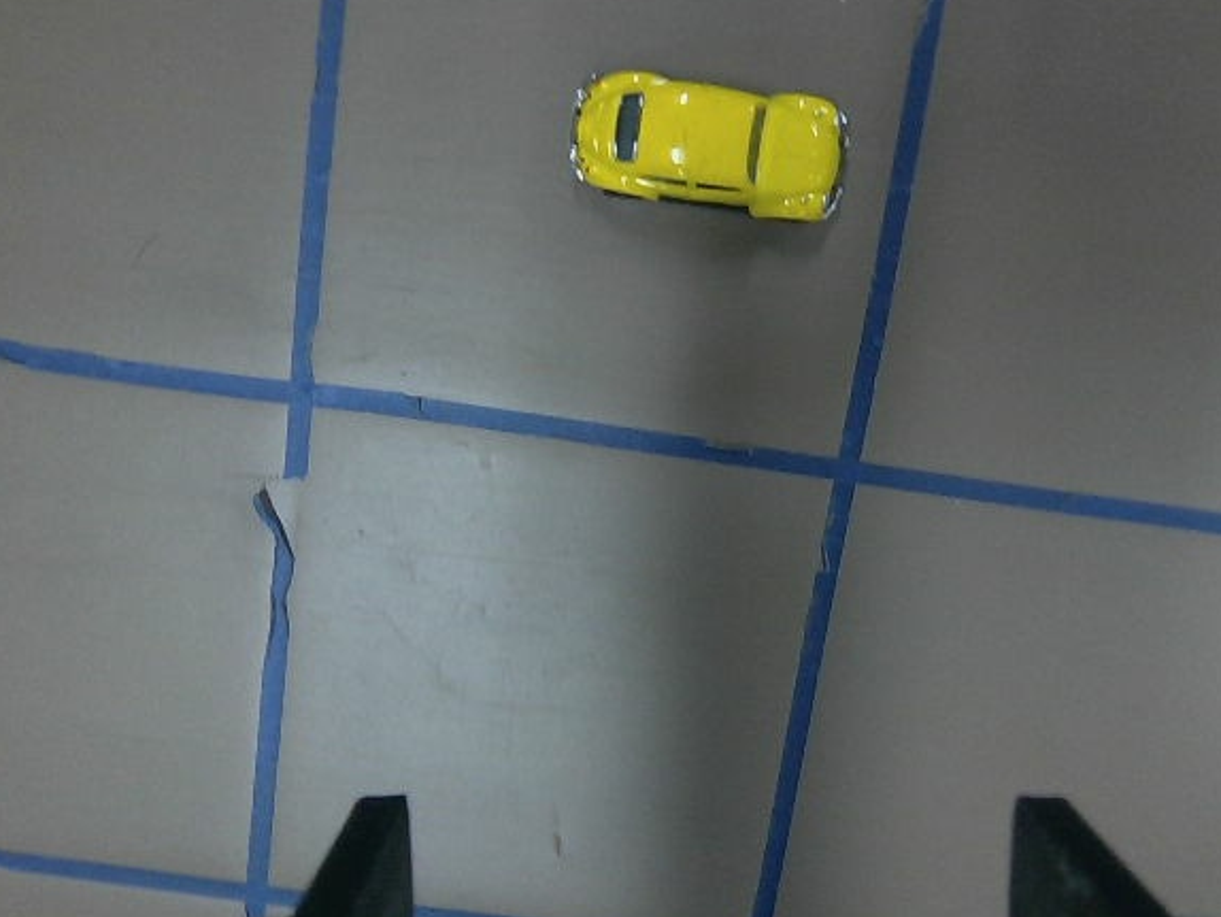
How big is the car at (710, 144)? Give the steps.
Real size ≈ 10.9 cm
Edge pixels: (573, 126), (842, 163)
Size in pixels = √((842 − 573)² + (163 − 126)²) = 272 px
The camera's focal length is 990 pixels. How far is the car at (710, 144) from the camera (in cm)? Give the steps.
Distance from the camera = focal length × real size / size in pixels = 990 × 10.9 / 272 = 39.7 cm
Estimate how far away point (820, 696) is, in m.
0.459
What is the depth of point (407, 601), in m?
0.447
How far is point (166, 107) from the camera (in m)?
0.405
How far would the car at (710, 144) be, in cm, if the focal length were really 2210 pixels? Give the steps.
Distance from the camera = focal length × real size / size in pixels = 2210 × 10.9 / 272 = 88.6 cm
